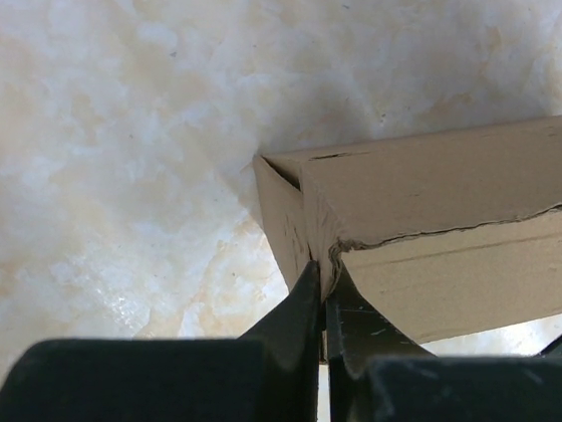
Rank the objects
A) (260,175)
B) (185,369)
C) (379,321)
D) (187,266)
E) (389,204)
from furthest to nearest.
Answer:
(187,266) > (260,175) > (389,204) > (379,321) > (185,369)

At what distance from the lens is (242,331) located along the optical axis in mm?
348

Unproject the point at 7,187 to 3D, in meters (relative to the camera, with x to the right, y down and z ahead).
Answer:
(-0.182, -0.016, 0.310)

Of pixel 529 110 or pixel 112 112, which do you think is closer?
pixel 112 112

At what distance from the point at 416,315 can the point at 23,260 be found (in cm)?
27.9

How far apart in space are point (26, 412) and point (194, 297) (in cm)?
31.4

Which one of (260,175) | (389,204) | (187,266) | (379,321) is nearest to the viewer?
(379,321)

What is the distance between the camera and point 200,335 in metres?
0.344

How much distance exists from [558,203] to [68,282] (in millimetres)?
312

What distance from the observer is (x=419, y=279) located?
152 millimetres

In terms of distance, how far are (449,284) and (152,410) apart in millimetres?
143

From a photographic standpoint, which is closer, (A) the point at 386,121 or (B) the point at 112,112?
(B) the point at 112,112

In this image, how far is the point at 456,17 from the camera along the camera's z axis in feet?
1.079

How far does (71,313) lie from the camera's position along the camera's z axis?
32.9 cm

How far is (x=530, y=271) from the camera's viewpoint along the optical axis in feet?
0.524

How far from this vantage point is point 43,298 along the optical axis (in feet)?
1.065

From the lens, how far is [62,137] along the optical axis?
12.15 inches

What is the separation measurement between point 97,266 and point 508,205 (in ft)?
0.923

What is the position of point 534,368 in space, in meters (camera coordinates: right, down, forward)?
(0.019, 0.012, 0.031)

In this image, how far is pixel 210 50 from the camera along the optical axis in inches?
12.24

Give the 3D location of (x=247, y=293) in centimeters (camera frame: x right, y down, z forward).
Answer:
(-2.5, 6.5, 34.4)

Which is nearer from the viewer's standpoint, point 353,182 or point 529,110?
point 353,182
